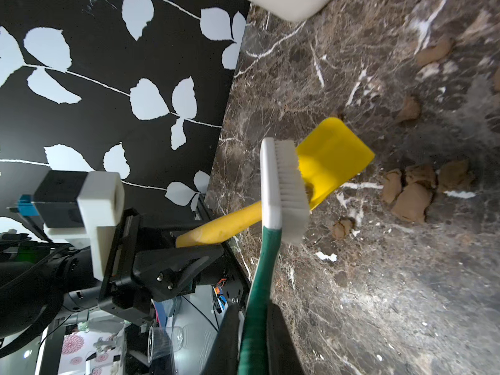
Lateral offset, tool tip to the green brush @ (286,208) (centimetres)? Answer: Right by 2.0 centimetres.
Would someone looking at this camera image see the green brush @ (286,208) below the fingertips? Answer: No.
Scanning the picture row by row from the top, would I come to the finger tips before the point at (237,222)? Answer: No.
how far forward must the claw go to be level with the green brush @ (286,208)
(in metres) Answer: 0.043 metres.
